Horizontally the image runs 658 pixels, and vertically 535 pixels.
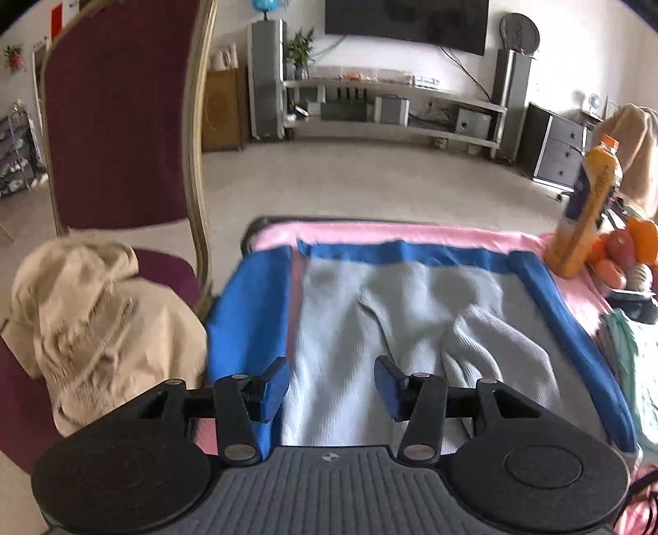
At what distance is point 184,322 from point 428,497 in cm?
32.3

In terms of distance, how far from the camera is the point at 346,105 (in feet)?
6.328

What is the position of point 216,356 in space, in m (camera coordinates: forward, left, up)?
(0.308, 0.126, -0.073)

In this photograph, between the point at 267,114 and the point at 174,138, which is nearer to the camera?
the point at 174,138

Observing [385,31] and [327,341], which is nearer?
[327,341]

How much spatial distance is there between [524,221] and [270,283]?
1558 mm

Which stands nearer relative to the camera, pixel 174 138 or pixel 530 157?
pixel 174 138

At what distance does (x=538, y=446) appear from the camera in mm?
52

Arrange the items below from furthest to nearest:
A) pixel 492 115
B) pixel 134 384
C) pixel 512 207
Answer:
1. pixel 492 115
2. pixel 512 207
3. pixel 134 384

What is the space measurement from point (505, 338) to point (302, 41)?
2.247 meters

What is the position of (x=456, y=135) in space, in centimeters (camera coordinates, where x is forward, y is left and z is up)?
(190.0, -91.2, 113.1)

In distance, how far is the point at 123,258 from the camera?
35.0 cm

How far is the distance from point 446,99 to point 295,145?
3.797ft

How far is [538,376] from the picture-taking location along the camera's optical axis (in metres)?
0.306

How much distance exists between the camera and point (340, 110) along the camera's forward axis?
195.3cm

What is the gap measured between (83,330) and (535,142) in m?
2.565

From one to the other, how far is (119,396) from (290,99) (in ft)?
7.330

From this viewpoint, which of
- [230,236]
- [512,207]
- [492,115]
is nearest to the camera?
[230,236]

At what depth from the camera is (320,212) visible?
133.3 cm

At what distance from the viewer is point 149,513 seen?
0.115 feet

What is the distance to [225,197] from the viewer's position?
4.729ft

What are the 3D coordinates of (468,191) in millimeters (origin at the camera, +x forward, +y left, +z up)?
(1614, -810, 580)

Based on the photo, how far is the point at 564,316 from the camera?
14.27 inches
